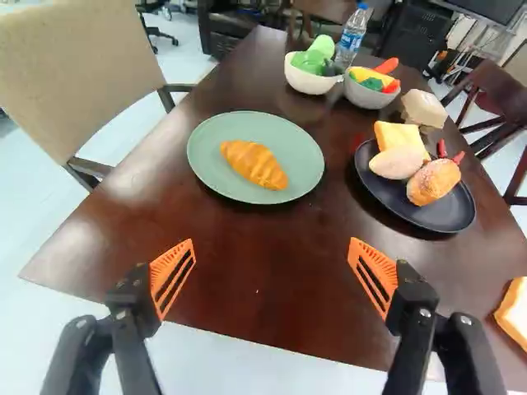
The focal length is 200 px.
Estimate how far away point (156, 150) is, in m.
0.354
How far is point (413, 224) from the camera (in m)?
0.339
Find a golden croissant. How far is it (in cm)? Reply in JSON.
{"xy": [254, 164], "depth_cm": 32.2}
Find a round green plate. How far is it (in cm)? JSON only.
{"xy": [205, 174], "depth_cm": 32.5}
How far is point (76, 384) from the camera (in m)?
0.077
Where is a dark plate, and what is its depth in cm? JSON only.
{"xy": [389, 205], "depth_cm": 36.6}
